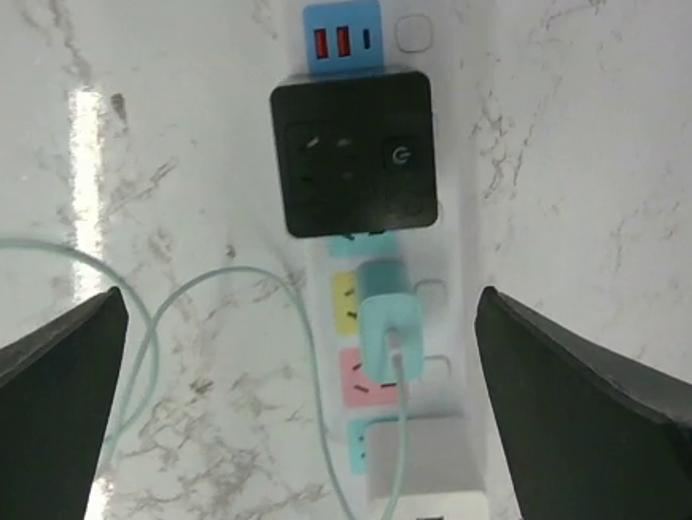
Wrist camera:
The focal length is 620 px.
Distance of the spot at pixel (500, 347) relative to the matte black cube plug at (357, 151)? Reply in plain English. That's roughly 11.3 centimetres.
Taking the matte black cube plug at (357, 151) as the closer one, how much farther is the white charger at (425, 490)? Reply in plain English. It's 5.9 centimetres farther away.
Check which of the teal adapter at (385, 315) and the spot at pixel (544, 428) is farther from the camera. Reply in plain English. The teal adapter at (385, 315) is further away.
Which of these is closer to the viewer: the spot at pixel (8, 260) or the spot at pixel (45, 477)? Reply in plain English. The spot at pixel (45, 477).
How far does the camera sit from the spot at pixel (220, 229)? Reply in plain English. 32.8 centimetres from the camera.
